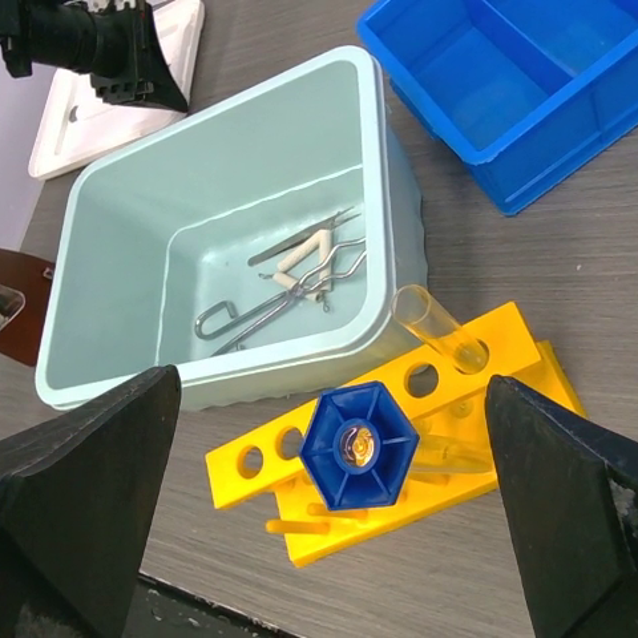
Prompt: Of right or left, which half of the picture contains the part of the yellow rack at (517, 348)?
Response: right

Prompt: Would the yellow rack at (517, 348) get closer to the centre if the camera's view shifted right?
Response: yes

